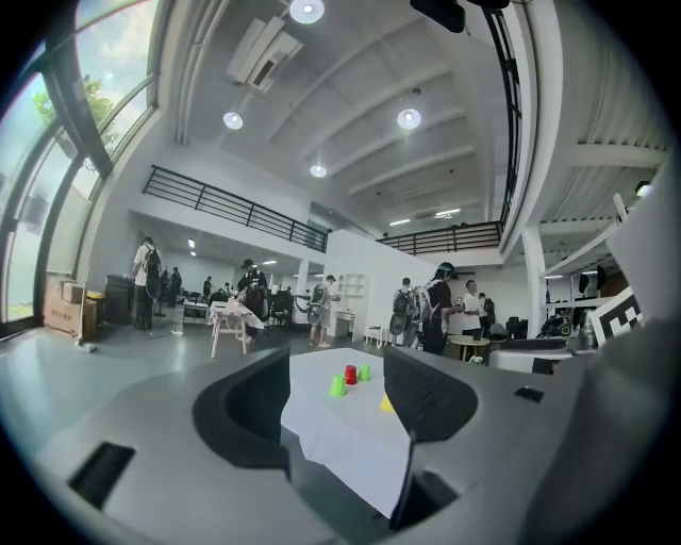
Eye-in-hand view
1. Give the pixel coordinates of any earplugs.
not in the image
2. please estimate depth for the green cup at x=336, y=386
Report lengths in metres.
0.6 m
3. Using depth, how far is the spot at pixel x=485, y=243 from the spot at pixel x=202, y=182 (metres)?
10.2 m
